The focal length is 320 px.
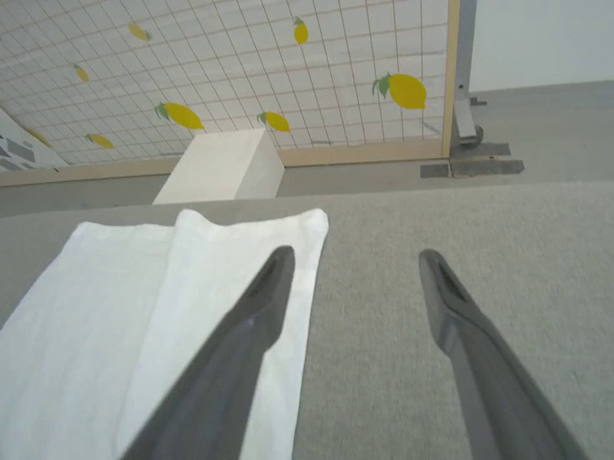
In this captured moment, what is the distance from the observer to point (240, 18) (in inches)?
25.63

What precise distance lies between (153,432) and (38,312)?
36.8 centimetres

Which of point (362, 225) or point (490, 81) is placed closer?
point (362, 225)

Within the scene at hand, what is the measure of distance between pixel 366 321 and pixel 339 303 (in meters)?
0.026

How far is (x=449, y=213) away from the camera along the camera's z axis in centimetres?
27.2

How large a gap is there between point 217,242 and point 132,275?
8.8 centimetres

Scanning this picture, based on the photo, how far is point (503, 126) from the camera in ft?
2.648

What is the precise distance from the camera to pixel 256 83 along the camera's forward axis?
761 mm

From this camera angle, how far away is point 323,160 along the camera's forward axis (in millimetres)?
905

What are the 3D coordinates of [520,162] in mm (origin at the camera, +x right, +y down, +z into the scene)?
(529, -168, 718)

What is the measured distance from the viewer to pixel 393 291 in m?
0.234

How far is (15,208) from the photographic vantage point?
1306mm

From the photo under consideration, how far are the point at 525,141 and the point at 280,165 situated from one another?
67.3cm

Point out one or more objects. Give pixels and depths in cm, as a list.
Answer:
- white cloth (127, 319): 29.1 cm

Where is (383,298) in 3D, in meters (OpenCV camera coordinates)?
(0.058, 0.052, 0.232)

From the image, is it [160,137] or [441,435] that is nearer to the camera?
[441,435]

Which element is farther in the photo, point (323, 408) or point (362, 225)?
point (362, 225)

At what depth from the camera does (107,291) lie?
1.055 ft
